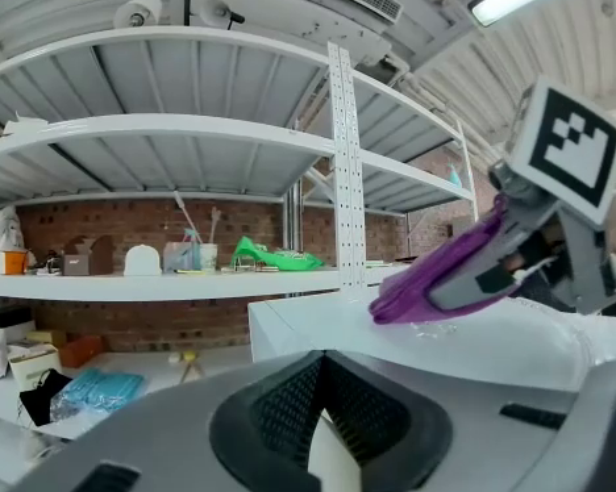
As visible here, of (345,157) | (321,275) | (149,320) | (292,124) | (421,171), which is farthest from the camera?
(292,124)

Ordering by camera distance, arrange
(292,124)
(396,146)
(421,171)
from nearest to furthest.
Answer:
1. (421,171)
2. (292,124)
3. (396,146)

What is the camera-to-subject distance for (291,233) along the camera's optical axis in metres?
1.131

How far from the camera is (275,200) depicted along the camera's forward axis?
1119 mm

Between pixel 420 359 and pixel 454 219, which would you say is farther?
pixel 454 219

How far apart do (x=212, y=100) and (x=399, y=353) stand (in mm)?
1225

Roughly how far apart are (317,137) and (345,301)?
1.670ft

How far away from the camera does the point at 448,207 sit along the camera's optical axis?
6.580ft

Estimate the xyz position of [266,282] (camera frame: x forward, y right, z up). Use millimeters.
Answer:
(486, -104, -90)

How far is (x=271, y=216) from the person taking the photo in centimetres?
118.2

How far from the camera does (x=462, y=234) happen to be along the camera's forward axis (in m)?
0.139

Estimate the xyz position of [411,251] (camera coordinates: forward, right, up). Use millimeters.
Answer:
(1670, 940, -47)

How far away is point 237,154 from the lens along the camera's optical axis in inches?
26.32

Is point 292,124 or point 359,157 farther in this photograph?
point 292,124

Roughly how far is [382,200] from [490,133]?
112.86 inches

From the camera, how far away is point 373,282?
24.95 inches

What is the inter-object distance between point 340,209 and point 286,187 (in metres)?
0.483

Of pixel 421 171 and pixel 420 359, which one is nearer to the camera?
pixel 420 359

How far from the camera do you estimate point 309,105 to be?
107.8 centimetres

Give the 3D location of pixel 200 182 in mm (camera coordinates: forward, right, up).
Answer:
(866, -506, 303)

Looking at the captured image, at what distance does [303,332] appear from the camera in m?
0.194

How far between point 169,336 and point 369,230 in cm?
149.7

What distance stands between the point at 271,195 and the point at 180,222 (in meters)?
0.524
